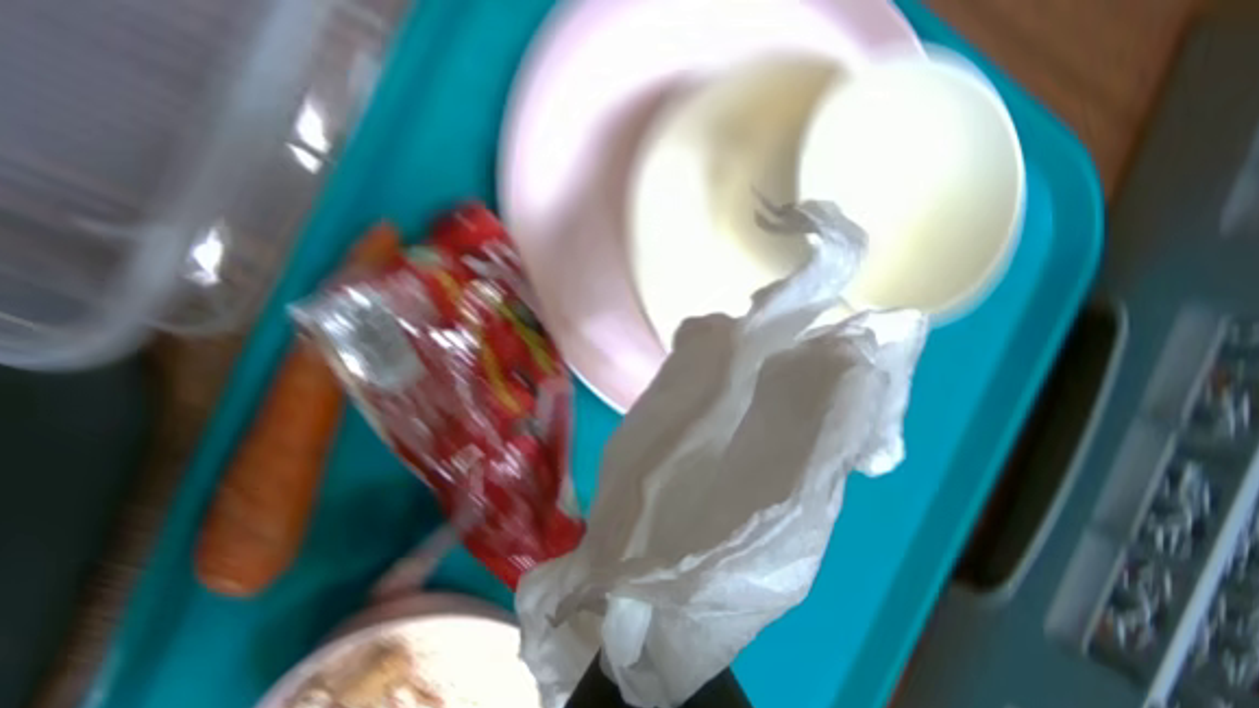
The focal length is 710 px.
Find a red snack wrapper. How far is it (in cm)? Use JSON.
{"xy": [430, 336], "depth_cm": 22.9}
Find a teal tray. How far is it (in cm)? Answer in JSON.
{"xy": [208, 645], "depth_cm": 24.2}
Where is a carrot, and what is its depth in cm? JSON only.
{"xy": [264, 497], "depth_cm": 21.7}
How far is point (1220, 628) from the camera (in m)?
0.401
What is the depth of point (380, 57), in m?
0.225
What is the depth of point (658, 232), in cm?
22.8
